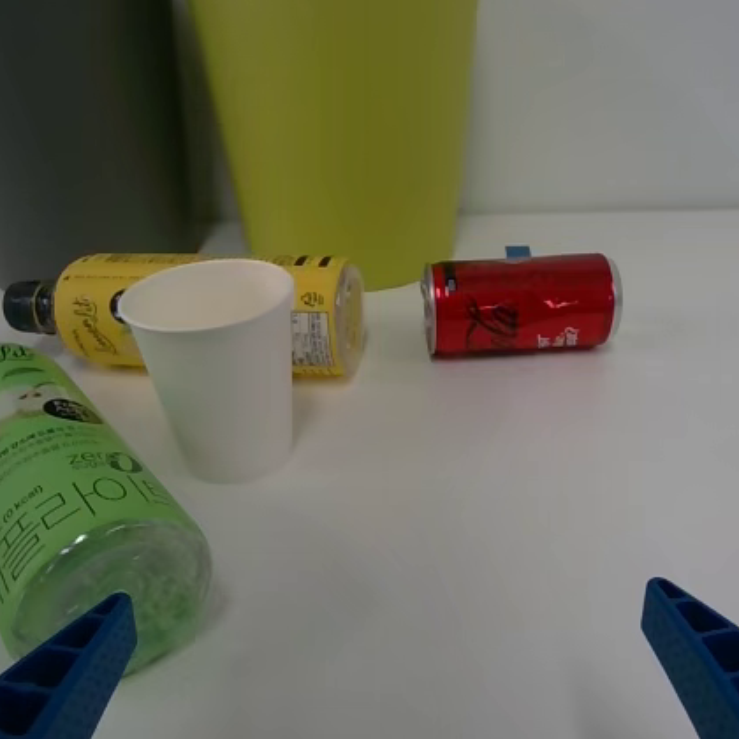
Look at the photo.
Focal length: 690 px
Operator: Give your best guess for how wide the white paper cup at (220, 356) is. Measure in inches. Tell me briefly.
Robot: 2 inches, roughly.
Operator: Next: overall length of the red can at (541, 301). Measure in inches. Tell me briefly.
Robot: Roughly 4 inches.
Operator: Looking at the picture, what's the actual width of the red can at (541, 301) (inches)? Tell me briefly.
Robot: Just about 2 inches.
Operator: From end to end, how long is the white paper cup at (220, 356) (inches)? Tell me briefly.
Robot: Approximately 4 inches.
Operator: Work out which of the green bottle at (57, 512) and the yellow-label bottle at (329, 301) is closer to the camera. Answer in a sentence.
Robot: The green bottle is in front.
